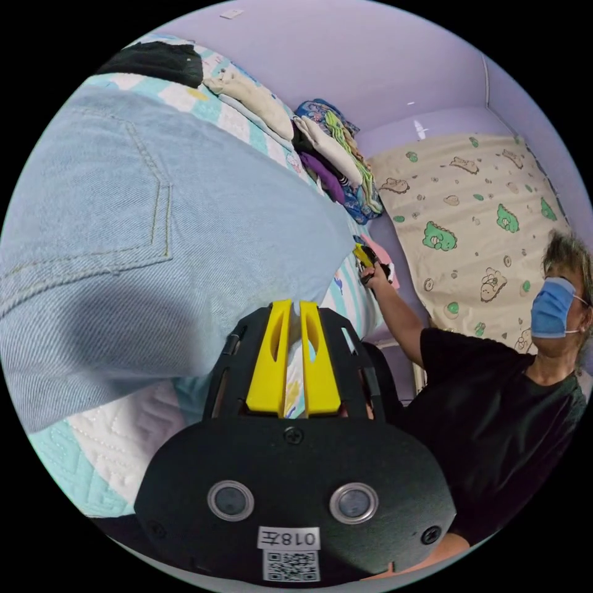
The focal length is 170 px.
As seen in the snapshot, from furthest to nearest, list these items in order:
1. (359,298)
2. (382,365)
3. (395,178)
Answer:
(395,178)
(359,298)
(382,365)

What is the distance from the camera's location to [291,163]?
49.5 centimetres

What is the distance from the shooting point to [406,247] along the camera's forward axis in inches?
47.06

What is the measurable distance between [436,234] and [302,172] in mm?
1183

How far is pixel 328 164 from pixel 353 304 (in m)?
0.65

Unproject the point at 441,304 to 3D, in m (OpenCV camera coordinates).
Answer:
(1.170, 0.030, 1.132)

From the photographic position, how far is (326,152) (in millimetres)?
578

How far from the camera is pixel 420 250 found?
1143 millimetres

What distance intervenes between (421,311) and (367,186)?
42.45 inches

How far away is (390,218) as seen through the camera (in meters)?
1.23

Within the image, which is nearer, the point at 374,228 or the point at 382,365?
the point at 382,365

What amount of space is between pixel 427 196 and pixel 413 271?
674 mm

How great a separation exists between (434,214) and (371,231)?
1.988 feet

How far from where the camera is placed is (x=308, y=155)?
57.8 centimetres

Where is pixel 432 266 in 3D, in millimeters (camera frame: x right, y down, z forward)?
(1061, -274, 1118)

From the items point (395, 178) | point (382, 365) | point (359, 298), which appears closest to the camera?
point (382, 365)

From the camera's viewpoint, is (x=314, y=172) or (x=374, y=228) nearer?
(x=314, y=172)

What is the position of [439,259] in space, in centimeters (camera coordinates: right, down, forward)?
(111.4, -33.0, 107.5)

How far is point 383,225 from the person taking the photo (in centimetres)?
138.2

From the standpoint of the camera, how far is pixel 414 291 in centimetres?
128.4

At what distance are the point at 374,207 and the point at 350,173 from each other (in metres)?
0.68

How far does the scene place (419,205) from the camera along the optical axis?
1.09 meters
